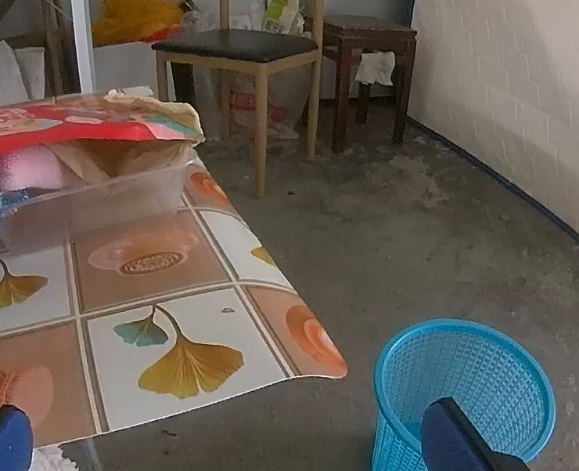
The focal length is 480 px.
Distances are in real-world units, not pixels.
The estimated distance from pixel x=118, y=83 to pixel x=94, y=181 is 173.7 cm.
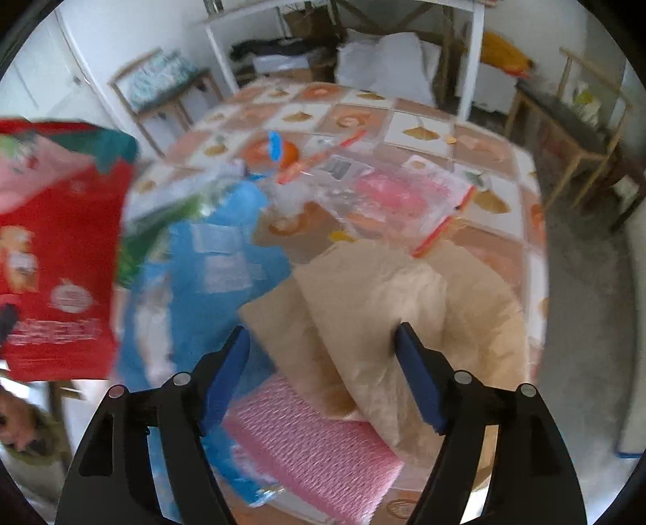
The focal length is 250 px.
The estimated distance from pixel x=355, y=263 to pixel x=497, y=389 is 9.3 cm.
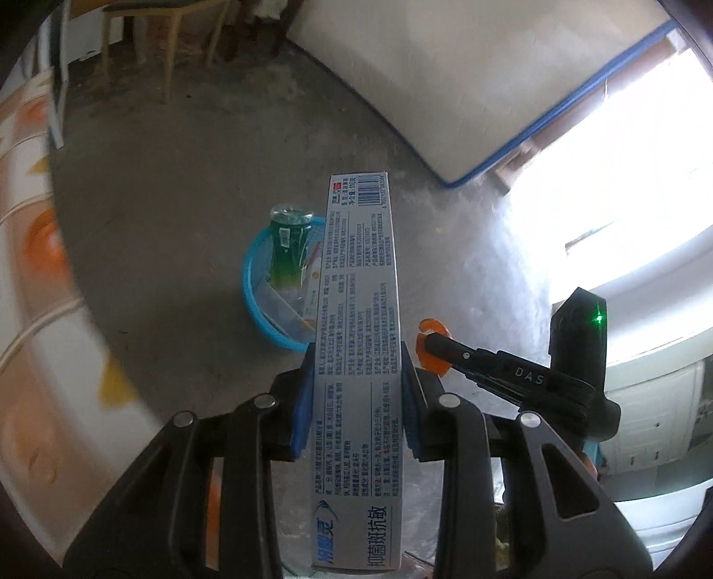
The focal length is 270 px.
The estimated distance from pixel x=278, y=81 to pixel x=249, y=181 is 63.9 cm.
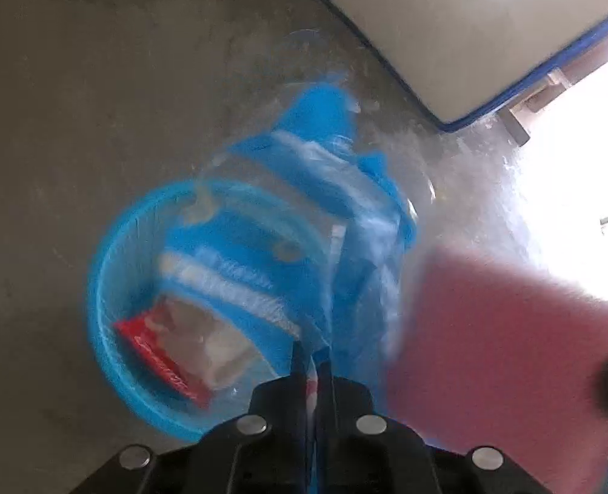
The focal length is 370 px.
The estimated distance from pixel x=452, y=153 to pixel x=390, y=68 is 32.7 cm.
